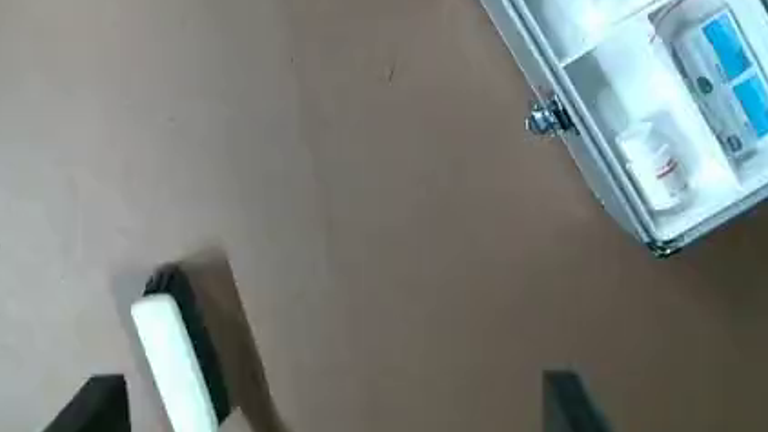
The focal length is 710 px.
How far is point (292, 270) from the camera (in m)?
0.625
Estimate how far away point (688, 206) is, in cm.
50.3
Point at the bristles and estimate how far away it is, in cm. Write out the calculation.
Location: (206, 356)
Opposite edges: (158, 272), (228, 392)
Apparent size = sqrt((228 - 158)^2 + (392 - 272)^2) = 139 px
Actual size ≈ 12.8 cm
Depth = focal length * actual size / apparent size = 710 * 12.8 / 139 = 65.4 cm
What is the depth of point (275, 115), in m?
0.606
